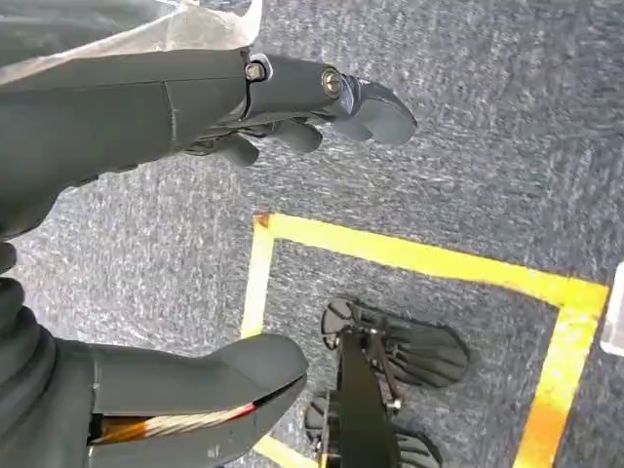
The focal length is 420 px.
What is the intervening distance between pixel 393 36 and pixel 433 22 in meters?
0.058

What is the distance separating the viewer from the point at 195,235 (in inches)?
33.22

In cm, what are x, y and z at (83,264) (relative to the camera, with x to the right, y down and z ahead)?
(-56.3, 7.6, 102.4)

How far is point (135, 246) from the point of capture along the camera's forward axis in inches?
36.69

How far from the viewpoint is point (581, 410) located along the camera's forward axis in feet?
1.802

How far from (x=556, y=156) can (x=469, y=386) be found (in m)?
0.342

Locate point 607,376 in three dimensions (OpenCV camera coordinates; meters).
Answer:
(0.378, 0.183, 0.532)

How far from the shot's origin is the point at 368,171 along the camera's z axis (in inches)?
25.82

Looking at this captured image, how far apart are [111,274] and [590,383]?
37.31 inches

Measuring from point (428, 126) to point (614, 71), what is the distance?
0.736 feet

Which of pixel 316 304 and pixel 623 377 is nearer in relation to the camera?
pixel 623 377

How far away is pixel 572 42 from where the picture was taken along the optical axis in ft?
1.708

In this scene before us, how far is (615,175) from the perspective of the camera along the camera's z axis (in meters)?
0.511

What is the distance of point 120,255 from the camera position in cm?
95.8

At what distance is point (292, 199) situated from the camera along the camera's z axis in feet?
2.382

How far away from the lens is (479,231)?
1.929ft

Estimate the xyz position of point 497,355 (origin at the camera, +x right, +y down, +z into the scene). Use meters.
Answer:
(0.262, 0.172, 0.591)

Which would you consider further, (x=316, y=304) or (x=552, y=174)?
(x=316, y=304)

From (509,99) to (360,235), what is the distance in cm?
28.2

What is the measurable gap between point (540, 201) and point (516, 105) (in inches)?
5.10
